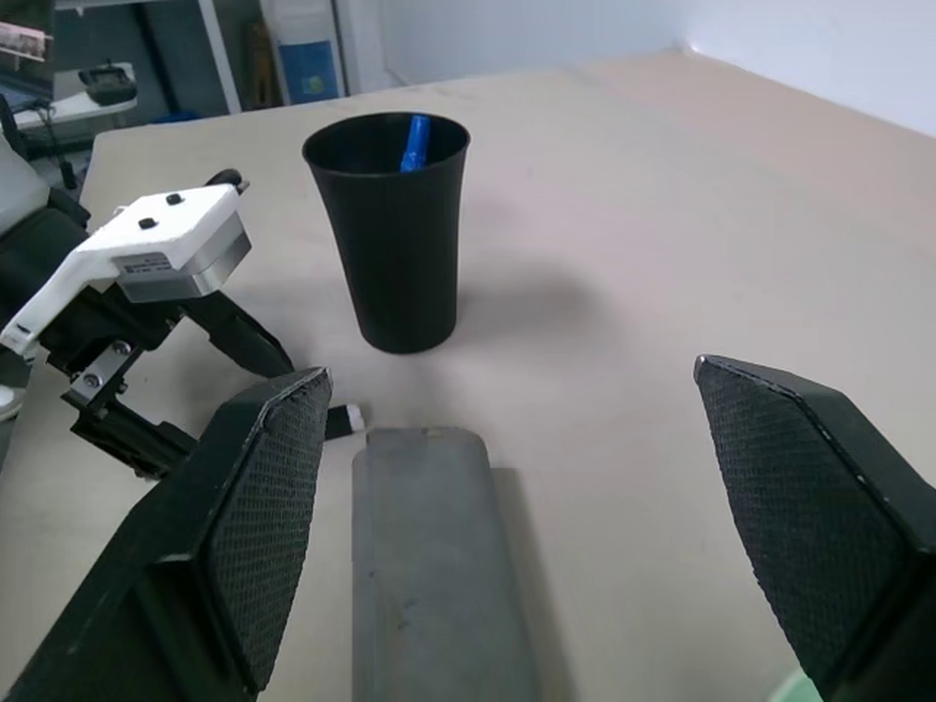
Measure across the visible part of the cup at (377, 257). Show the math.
Real size ~ 12.8 cm
Opposite edges: (371, 346), (388, 112)
Size in pixels = sqrt((388 - 371)**2 + (346 - 112)**2) = 235 px
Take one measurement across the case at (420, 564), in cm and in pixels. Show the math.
Real size ~ 5.6 cm
Opposite edges: (353, 564), (512, 564)
Size in pixels = 512 - 353 = 159 px
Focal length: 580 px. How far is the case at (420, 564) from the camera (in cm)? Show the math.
Distance from the camera = focal length * real size / size in pixels = 580 * 5.6 / 159 = 20.4 cm
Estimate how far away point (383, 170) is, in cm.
31.5
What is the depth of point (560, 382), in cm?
30.8
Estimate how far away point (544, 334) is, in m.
0.339
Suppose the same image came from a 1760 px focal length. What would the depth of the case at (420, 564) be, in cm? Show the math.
Distance from the camera = focal length * real size / size in pixels = 1760 * 5.6 / 159 = 62.0 cm
